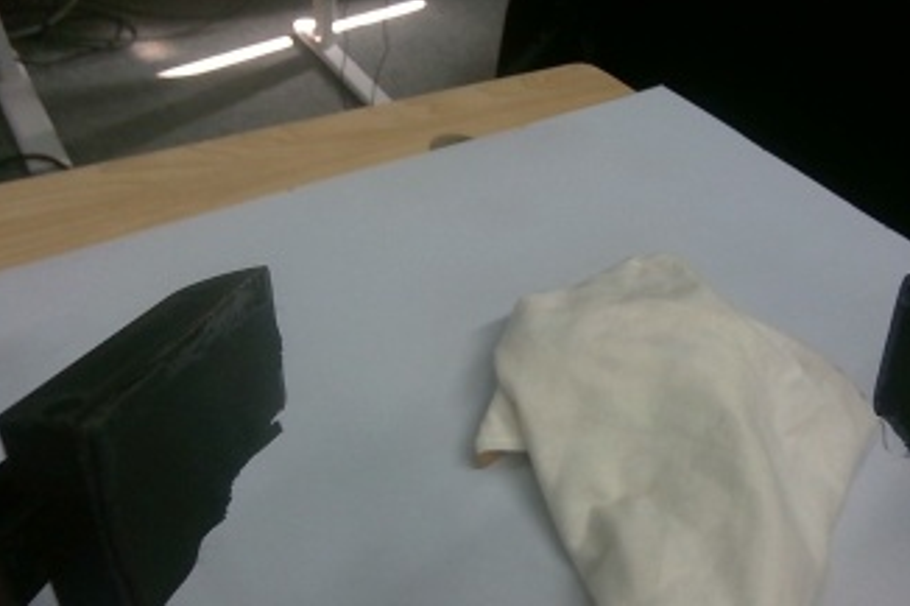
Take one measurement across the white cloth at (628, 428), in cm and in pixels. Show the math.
Real size ≈ 17.8 cm
Endpoints: (497, 381), (841, 504)
Apparent size = √((841 - 497)² + (504 - 381)²) = 365 px
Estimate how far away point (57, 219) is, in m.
0.347
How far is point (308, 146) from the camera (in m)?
0.450
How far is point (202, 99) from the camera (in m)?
1.486
